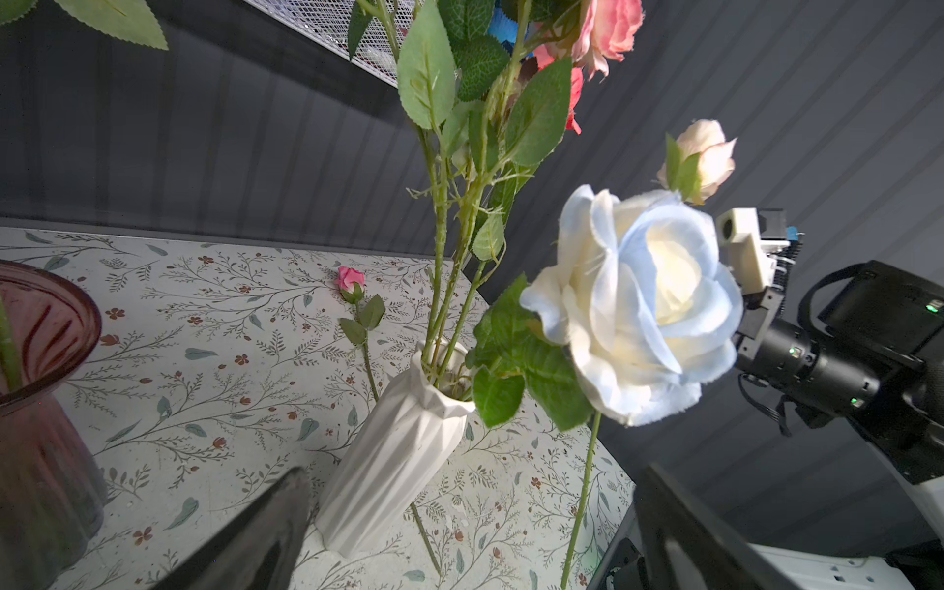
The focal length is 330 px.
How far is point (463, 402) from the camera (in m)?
0.249
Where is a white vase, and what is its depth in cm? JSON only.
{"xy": [411, 433], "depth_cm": 25.9}
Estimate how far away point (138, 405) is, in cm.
34.6
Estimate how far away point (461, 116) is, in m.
0.194
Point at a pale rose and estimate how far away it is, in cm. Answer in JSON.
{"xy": [637, 298], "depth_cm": 9.8}
